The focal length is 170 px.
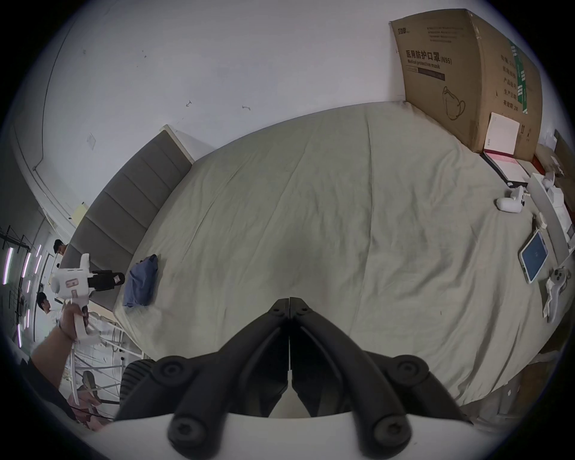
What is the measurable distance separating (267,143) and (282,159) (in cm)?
22.2

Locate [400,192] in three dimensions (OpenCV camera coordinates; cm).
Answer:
(24.1, -8.0, 30.5)

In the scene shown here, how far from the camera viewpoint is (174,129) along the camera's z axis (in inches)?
35.95

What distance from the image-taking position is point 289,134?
2.259ft

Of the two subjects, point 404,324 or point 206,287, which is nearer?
point 404,324

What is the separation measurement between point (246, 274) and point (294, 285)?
10.6cm

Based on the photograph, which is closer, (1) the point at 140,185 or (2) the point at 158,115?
(1) the point at 140,185

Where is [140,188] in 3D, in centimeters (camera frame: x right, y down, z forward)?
(-83.0, -23.3, 70.2)

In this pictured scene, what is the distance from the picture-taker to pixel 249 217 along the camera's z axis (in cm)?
42.4

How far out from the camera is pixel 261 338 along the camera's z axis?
67mm

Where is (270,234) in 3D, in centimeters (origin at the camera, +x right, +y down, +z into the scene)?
(-3.5, 1.0, 36.4)

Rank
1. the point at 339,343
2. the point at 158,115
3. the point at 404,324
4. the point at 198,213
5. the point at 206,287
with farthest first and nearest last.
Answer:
the point at 158,115
the point at 198,213
the point at 206,287
the point at 404,324
the point at 339,343

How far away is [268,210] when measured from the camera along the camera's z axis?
0.415 m

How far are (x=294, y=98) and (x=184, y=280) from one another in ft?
3.254

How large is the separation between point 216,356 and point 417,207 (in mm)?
373

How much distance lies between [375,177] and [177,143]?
50.64 inches

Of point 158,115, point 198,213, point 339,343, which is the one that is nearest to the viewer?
point 339,343

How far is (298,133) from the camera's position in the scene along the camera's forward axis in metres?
0.657

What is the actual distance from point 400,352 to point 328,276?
0.546 feet

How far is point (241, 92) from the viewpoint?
0.737 m

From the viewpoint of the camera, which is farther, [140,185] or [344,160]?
[140,185]

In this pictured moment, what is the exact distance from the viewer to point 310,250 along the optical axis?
12.15 inches

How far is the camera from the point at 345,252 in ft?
0.919
